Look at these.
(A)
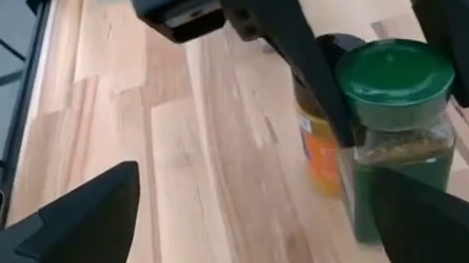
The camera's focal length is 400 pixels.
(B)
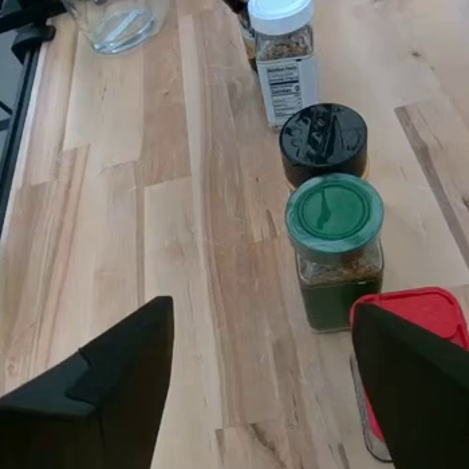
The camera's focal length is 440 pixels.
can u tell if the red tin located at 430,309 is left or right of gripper Right.
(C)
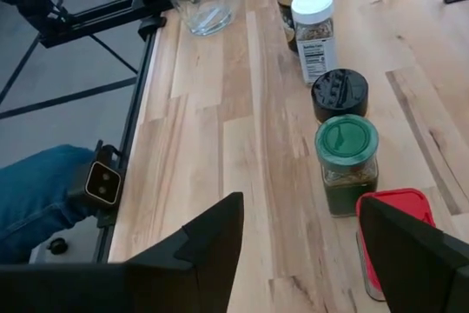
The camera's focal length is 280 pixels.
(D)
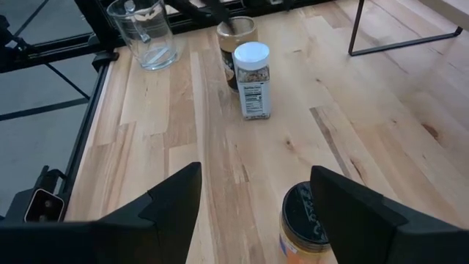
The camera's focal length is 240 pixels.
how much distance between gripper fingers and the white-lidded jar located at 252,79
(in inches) 8.5 inches.
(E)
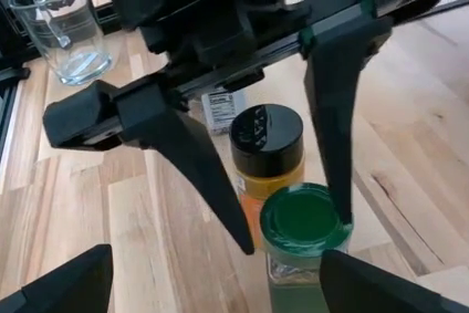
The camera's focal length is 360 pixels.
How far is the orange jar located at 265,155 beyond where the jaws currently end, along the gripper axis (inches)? 3.7 inches.
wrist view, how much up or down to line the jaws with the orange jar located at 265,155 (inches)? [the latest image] Up: 0.5 inches.
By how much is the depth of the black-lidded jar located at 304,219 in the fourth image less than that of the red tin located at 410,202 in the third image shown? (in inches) 1.2 inches.
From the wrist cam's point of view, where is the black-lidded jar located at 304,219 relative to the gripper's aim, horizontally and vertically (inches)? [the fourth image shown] Right: 1.4 inches; down: 2.2 inches.
